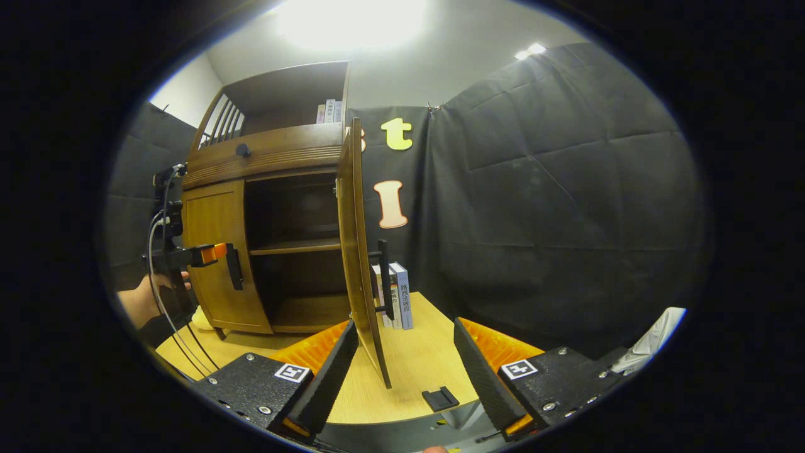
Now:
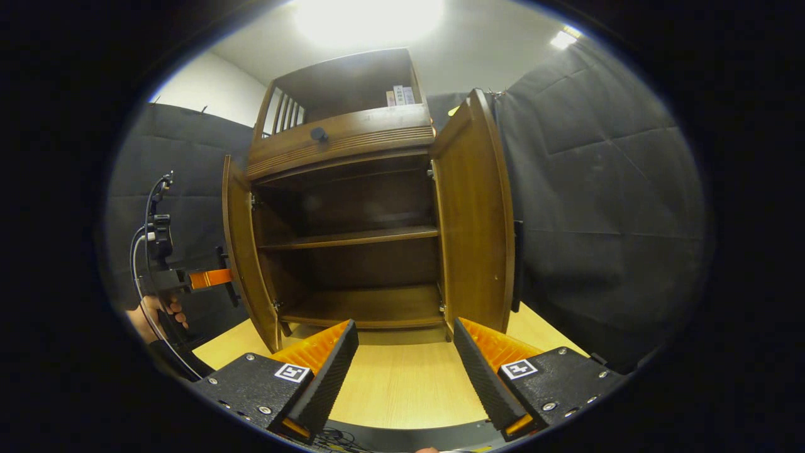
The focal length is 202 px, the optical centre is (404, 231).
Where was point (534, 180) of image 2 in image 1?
[453, 194]
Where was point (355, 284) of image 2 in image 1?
[279, 293]
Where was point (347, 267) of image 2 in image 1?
[271, 276]
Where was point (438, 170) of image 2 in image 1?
[339, 188]
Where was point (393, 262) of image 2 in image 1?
[312, 272]
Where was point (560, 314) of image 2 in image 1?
[481, 321]
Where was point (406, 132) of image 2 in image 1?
[319, 151]
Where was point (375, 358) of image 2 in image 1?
hidden
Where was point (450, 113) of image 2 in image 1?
[383, 127]
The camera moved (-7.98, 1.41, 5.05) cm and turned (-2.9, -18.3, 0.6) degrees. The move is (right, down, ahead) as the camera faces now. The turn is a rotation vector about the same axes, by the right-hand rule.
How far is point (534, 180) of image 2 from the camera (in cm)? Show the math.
Match in image 1: (453, 194)
Lens distortion: too large to triangulate
Estimated depth ≈ 77.3 cm
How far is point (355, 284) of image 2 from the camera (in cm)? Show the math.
Match in image 1: (279, 293)
Lens distortion: too large to triangulate
Estimated depth ≈ 87.2 cm
